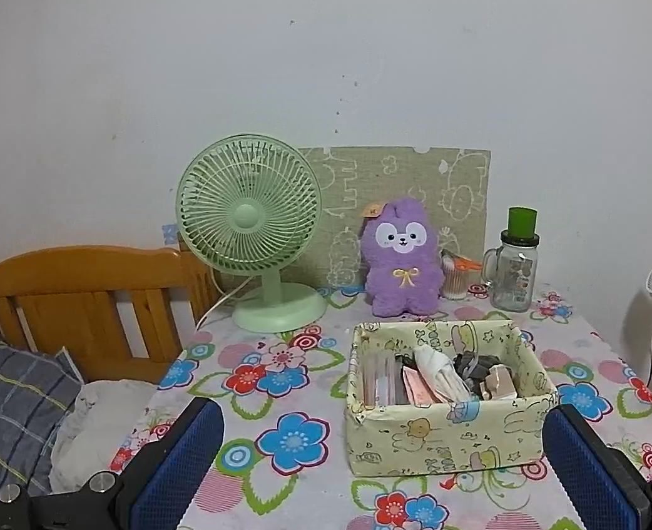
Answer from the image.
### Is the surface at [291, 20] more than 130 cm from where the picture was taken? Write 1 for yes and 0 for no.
0

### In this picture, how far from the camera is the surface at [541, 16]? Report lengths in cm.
57.0 cm or so.

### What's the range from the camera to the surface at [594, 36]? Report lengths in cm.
I'd estimate 56.3 cm.

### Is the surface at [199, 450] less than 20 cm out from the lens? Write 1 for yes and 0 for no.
1

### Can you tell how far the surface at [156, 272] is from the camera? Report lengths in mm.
Close to 787 mm.

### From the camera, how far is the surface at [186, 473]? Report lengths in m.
Close to 0.085 m.

